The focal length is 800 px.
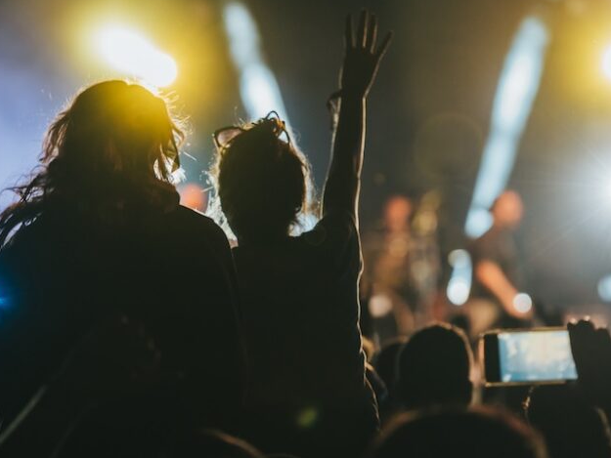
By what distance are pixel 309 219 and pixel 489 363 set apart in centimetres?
74

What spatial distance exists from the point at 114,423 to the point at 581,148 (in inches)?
578

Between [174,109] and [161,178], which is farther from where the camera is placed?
[174,109]

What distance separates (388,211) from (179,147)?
10258 mm

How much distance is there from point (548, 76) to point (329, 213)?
1396 cm

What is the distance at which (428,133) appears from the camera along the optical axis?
17371 mm

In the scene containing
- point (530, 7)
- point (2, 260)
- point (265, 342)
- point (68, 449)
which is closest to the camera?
point (68, 449)

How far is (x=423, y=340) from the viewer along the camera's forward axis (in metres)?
3.26

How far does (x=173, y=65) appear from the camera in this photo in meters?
13.4

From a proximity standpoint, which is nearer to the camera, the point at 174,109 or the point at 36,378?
the point at 36,378

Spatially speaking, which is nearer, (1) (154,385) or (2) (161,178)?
(1) (154,385)

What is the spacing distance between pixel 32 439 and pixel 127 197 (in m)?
0.75

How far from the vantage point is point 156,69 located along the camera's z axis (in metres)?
12.6

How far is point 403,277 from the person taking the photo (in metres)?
11.5

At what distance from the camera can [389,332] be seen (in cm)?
846

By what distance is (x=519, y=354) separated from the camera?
2655 millimetres

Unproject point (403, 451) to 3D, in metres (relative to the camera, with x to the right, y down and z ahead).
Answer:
(0.13, 0.30, 1.07)

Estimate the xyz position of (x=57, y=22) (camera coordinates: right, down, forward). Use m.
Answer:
(-3.69, -3.07, 11.73)

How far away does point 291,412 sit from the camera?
230cm

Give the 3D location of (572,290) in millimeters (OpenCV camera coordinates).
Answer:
(5619, 1310, 17477)

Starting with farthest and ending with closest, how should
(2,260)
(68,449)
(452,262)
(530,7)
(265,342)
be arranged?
(530,7)
(452,262)
(265,342)
(2,260)
(68,449)

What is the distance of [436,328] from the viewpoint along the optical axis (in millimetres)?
3286

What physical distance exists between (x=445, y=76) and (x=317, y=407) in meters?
13.9
